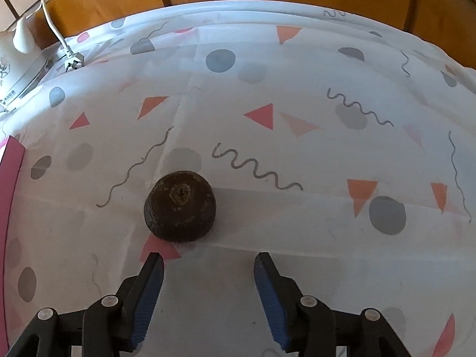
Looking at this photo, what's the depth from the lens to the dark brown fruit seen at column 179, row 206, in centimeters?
~12.4 centimeters
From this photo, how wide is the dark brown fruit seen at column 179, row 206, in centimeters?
~4.1 centimeters
